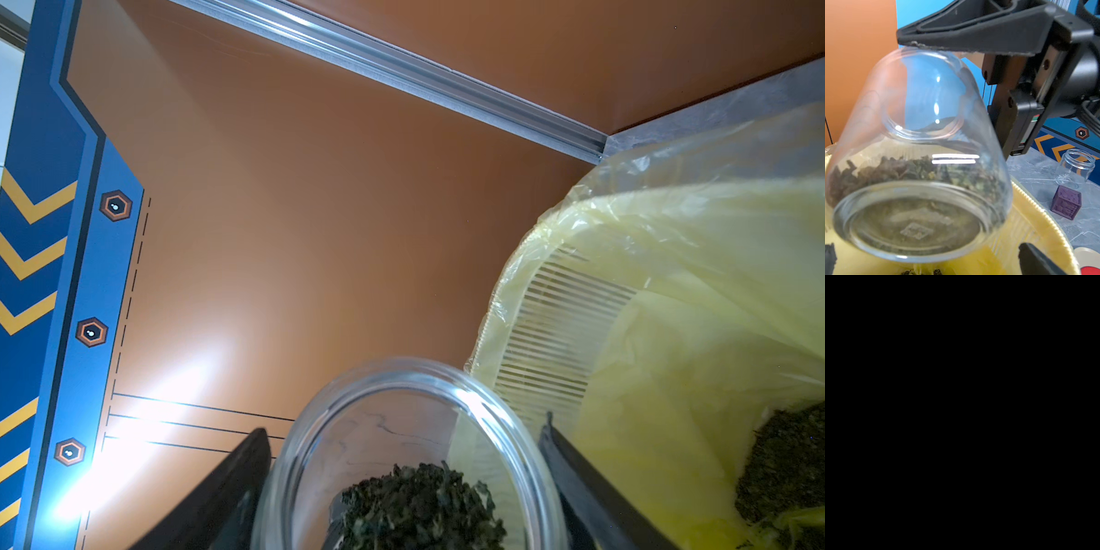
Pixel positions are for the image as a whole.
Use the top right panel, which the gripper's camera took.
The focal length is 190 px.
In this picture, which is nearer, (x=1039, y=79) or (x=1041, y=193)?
(x=1039, y=79)

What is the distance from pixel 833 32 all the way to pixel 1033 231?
1.566 ft

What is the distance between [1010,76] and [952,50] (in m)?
0.06

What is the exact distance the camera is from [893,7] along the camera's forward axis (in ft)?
1.40

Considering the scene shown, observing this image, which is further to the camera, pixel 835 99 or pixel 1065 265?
pixel 835 99

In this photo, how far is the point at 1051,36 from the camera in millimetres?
126

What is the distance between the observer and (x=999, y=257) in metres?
0.24

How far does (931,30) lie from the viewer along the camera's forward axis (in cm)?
11.2

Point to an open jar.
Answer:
(918,166)

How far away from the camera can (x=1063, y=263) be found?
164 mm

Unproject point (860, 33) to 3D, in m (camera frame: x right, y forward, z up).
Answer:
(-0.228, 0.401, 0.218)

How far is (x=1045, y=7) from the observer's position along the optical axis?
0.328 ft

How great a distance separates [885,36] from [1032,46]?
43.3cm

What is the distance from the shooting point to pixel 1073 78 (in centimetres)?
14.4

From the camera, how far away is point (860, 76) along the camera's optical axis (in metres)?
0.43

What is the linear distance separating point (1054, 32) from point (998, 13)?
1.45 inches

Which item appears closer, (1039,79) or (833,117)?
(1039,79)

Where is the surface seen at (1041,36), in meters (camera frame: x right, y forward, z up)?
(0.038, 0.106, 0.047)
